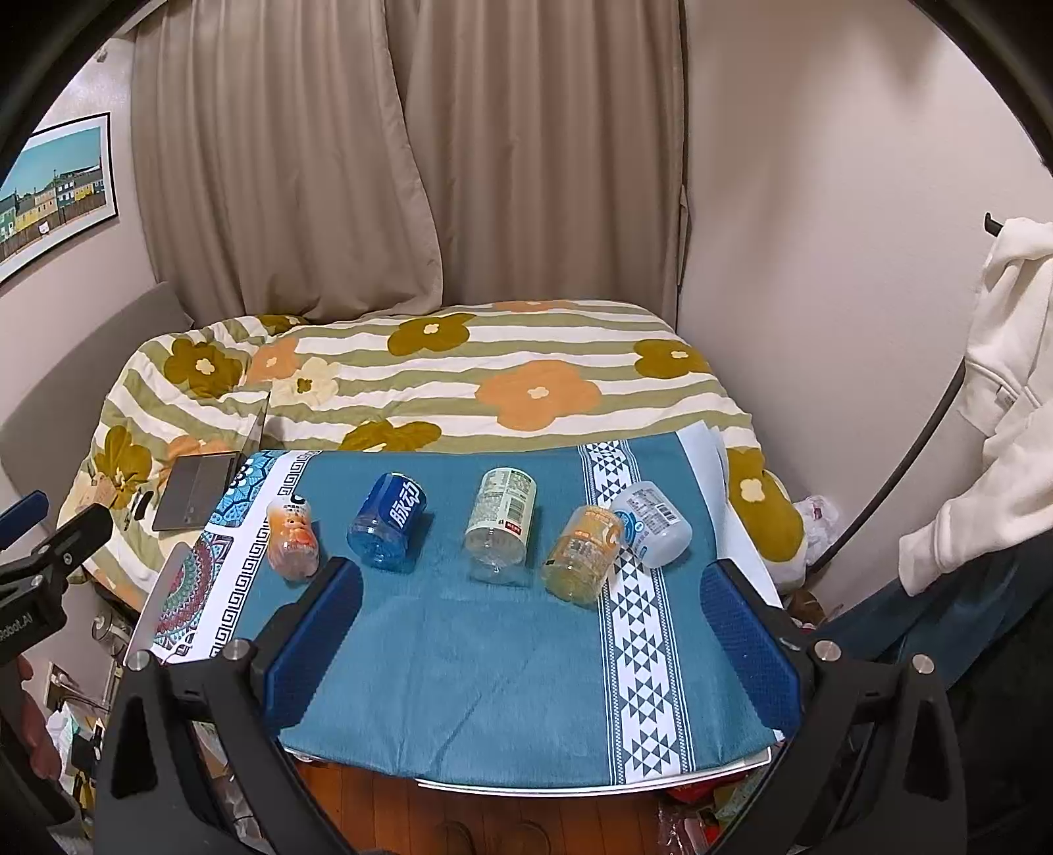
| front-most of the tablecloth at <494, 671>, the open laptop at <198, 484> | tablecloth |
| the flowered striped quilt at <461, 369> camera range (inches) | 41.5 |
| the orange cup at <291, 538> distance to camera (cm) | 36.1 |
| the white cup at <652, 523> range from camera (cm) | 36.8 |
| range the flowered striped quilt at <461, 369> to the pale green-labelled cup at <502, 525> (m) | 0.758 |
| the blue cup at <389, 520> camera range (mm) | 380 |
